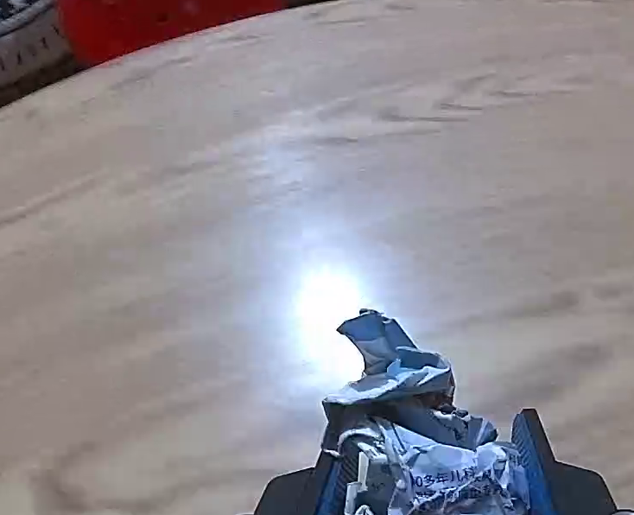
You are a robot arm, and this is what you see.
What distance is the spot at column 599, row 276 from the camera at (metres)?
0.210 m.
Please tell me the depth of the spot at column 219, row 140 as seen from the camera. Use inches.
12.5 in.
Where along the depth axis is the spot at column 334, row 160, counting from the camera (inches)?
11.3 in.
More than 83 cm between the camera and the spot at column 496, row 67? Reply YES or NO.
NO.
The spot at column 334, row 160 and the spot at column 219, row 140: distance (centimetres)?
7.8 cm.
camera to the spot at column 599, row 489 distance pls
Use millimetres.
80 mm.
